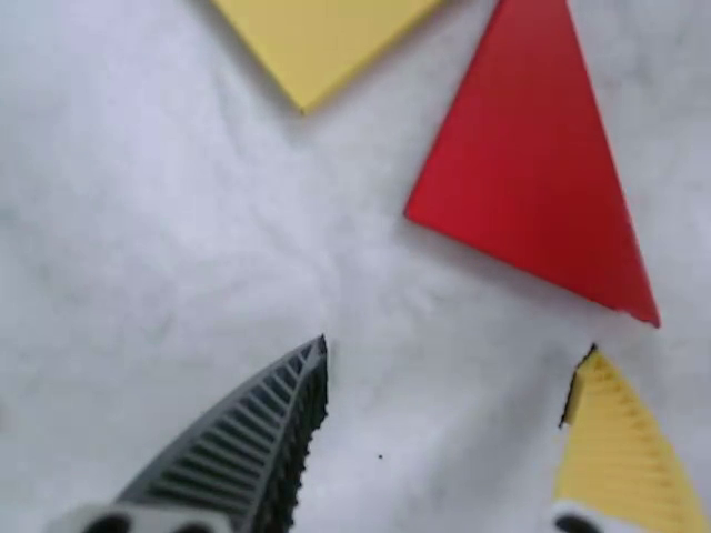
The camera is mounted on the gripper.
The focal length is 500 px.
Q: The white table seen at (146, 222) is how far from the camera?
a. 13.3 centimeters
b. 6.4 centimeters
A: a
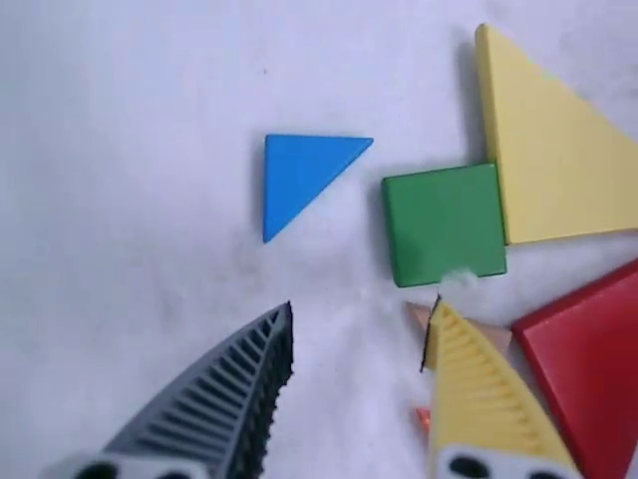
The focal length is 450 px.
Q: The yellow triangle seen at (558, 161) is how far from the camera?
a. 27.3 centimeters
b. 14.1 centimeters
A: b
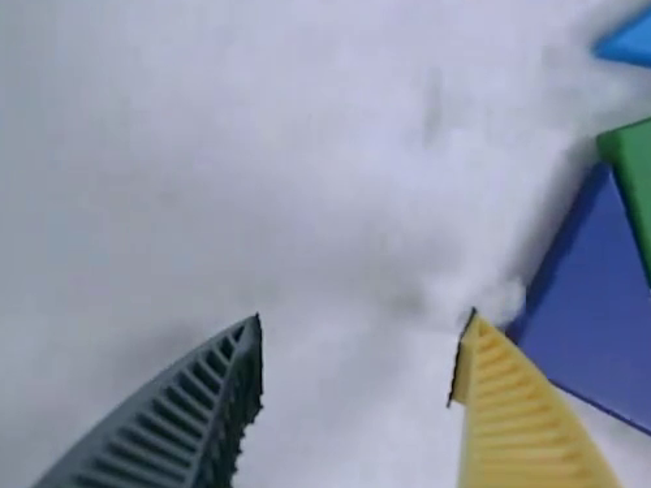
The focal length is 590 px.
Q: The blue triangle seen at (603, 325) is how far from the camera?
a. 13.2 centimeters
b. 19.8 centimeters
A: a
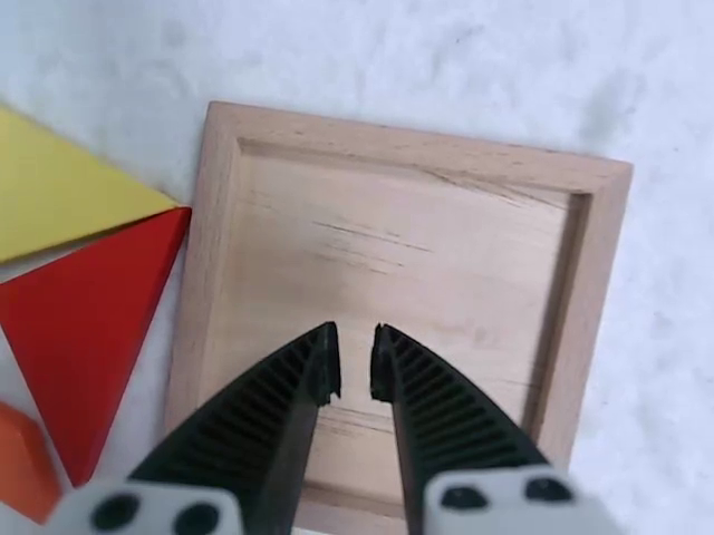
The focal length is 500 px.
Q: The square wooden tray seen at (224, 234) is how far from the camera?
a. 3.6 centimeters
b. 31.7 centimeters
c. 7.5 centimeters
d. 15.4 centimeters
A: d
